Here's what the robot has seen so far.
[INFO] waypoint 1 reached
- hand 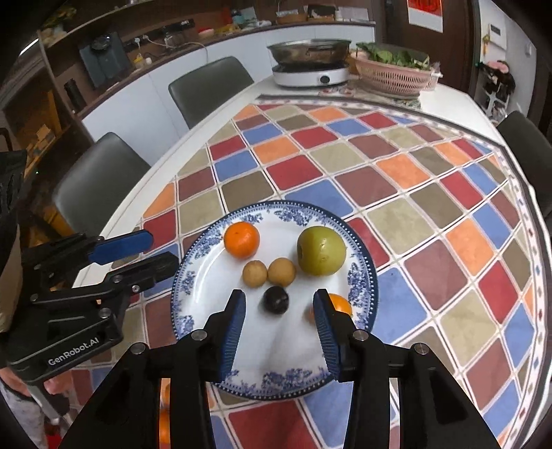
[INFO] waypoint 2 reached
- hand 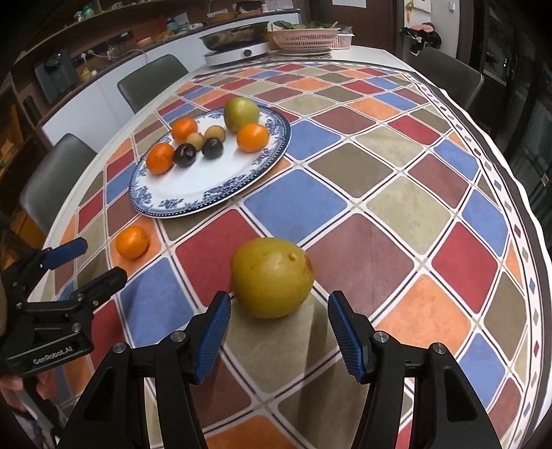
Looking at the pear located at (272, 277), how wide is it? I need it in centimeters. ~4.6 centimeters
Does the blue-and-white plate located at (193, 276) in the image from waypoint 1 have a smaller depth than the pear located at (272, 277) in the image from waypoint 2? no
